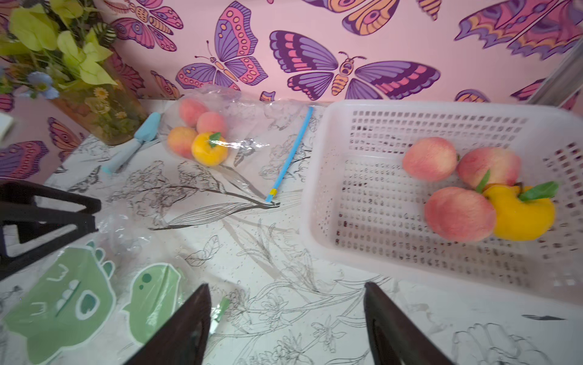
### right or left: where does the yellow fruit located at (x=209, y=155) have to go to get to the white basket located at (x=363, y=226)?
Right.

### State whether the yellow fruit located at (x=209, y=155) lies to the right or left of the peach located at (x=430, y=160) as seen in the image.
Left.

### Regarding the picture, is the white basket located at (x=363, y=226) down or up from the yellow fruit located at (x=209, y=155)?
Down.

